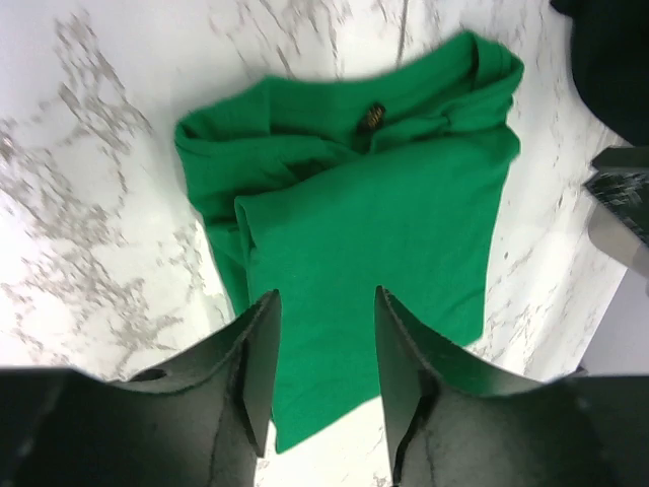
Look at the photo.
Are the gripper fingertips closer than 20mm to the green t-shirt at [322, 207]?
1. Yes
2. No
2
